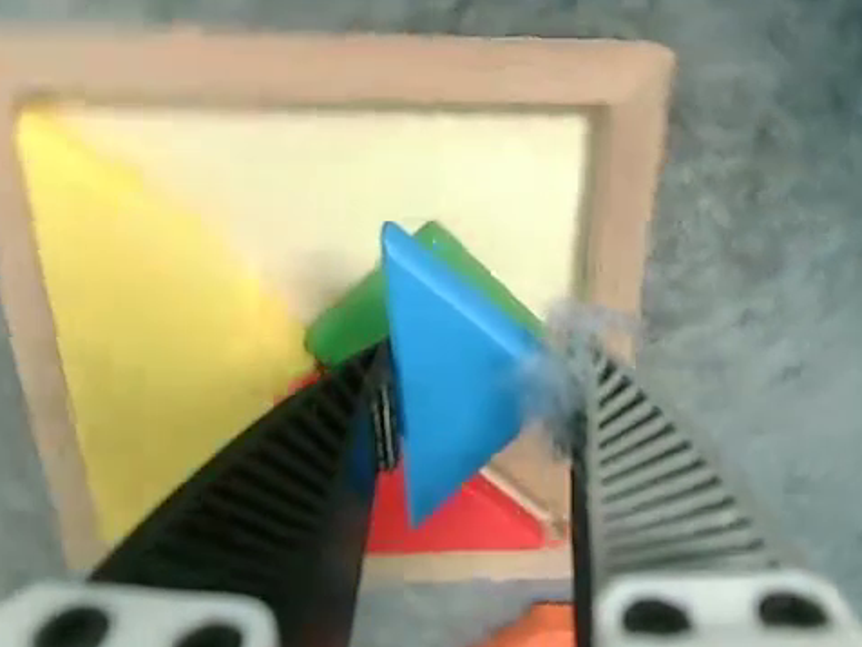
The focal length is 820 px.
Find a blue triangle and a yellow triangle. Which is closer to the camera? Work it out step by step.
Blue triangle: at (455, 347), depth ≈ 11.8 cm
Yellow triangle: at (178, 348), depth ≈ 16.7 cm
Comparison: 11.8 < 16.7
Closer to the camera: blue triangle
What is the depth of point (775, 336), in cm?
17.5
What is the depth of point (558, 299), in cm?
16.8
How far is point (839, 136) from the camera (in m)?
0.155
